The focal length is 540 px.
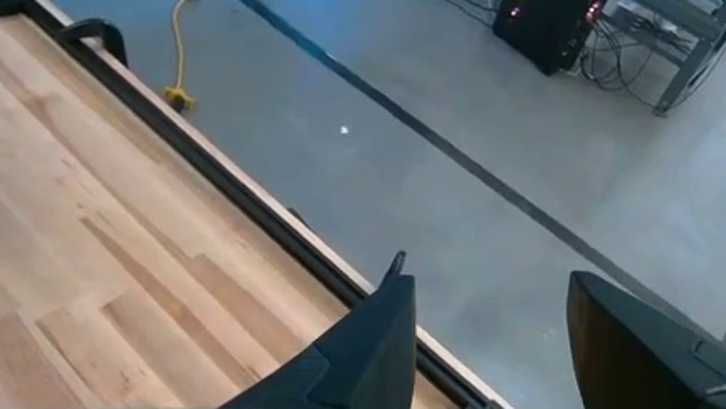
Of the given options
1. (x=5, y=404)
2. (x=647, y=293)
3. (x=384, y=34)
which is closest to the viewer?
(x=5, y=404)

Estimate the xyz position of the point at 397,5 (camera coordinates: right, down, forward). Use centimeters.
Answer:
(20.9, -114.3, 309.0)

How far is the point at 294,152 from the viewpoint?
6.976 ft

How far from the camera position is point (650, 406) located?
66 mm

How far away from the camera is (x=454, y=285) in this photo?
1.80 meters

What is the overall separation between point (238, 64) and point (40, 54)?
170.4cm

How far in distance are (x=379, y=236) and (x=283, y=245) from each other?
4.150ft

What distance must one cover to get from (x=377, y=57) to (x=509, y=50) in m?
0.83

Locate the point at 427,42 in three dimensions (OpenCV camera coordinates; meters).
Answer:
(0.357, -0.875, 2.882)

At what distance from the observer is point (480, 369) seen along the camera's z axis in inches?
62.70

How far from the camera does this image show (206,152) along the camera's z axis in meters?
0.72

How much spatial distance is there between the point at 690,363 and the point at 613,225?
2318mm

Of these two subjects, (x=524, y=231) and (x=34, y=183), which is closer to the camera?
(x=34, y=183)

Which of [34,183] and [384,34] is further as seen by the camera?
[384,34]

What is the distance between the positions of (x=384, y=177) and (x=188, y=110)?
2.614 ft

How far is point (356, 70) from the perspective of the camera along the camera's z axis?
2.57 meters

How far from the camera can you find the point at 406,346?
88 millimetres

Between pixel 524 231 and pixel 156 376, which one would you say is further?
pixel 524 231

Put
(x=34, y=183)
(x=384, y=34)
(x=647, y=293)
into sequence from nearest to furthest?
(x=34, y=183) → (x=647, y=293) → (x=384, y=34)

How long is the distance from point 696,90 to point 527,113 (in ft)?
4.53

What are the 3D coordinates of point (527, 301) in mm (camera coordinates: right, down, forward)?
(570, 335, 1800)

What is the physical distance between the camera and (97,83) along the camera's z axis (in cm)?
78.2

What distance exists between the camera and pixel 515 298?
1.80 m
